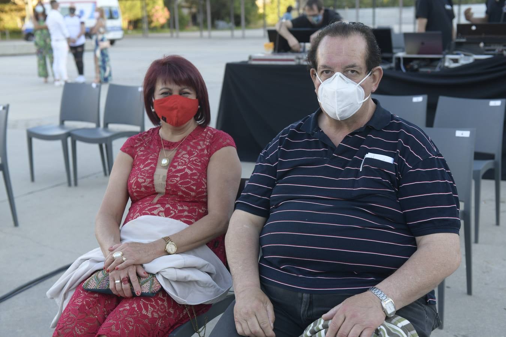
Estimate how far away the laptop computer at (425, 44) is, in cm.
546.1
